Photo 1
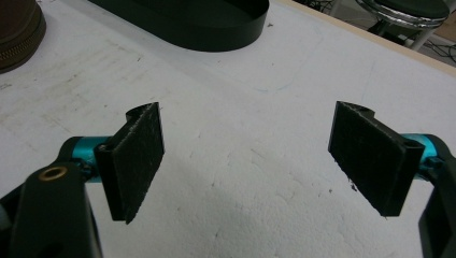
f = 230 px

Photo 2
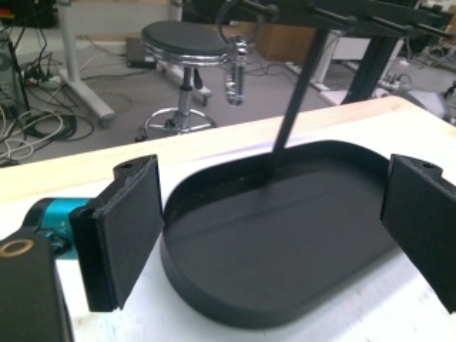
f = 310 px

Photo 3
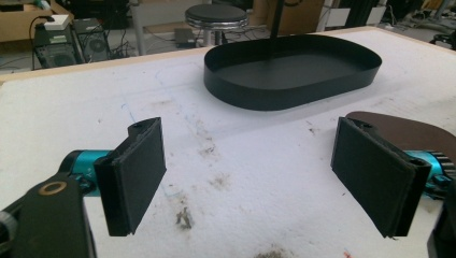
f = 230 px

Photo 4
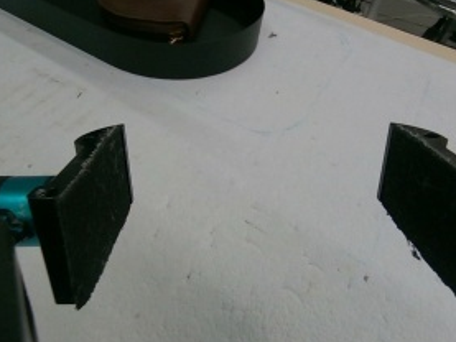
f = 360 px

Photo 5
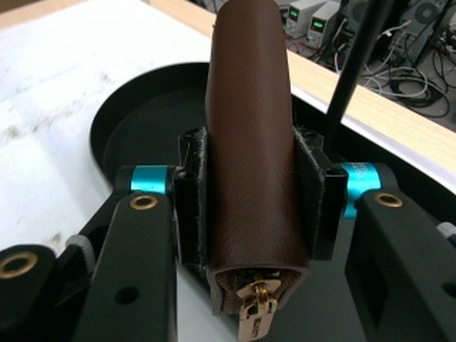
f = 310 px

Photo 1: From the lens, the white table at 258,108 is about 214 millimetres away.
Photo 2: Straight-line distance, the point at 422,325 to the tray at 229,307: 168 millimetres.
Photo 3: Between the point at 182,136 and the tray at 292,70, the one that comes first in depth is the point at 182,136.
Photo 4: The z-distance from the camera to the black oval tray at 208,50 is 255 millimetres.
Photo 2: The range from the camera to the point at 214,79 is 2065 millimetres.
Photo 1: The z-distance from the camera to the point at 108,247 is 131 millimetres.
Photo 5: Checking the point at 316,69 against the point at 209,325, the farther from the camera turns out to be the point at 316,69.
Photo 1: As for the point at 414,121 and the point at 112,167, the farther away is the point at 414,121.
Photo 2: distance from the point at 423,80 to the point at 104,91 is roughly 2861 millimetres
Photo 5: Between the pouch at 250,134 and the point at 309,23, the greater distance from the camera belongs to the point at 309,23.
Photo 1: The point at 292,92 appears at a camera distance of 233 millimetres.
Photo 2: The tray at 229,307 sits 203 millimetres from the camera.
